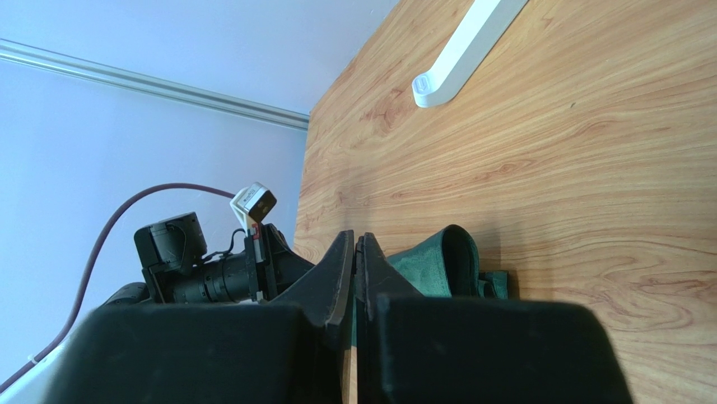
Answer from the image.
From the camera, how far is the surface at (455, 116)? Measure in mm. about 309 mm
Give me the depth of the surface at (83, 113). Measure in mm. about 736 mm
Range to the surface at (189, 54)? Measure in mm. about 670 mm
Need depth of the surface at (24, 292) from the camera. Measure in mm. about 675 mm
Quick one: depth of the surface at (79, 367)? Measure in mm. about 31 mm
Please report the distance between the lens and the surface at (61, 151). Measure in mm. about 717 mm
